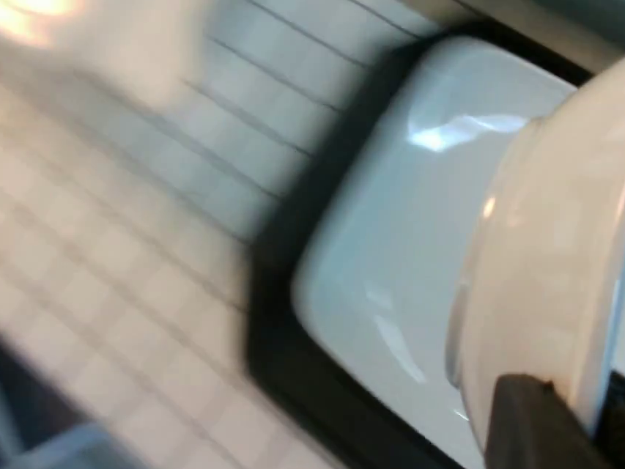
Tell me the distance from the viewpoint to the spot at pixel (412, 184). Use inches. ~17.6 in
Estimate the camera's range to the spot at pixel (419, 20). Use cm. ~48.0 cm
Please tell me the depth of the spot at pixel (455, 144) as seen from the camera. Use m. ~0.451 m
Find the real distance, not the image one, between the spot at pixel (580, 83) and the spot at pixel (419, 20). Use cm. ~11.9 cm
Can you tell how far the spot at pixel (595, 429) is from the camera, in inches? ~3.8 in
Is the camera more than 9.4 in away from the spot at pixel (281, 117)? Yes
